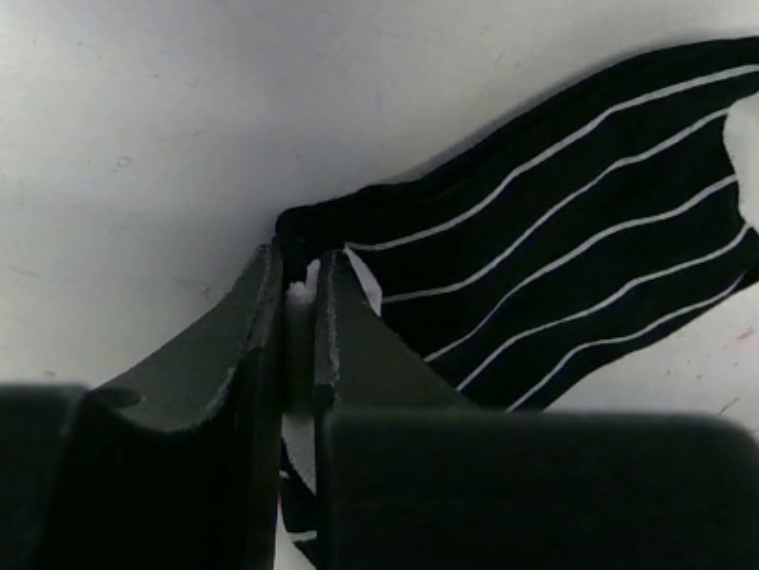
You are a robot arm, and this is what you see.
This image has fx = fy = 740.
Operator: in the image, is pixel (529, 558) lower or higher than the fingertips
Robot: lower
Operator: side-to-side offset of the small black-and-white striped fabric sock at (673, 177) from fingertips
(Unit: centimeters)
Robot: right 8.7 cm
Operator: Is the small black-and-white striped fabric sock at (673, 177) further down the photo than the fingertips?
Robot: no
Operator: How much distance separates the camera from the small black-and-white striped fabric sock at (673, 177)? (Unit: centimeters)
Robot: approx. 17.7 cm
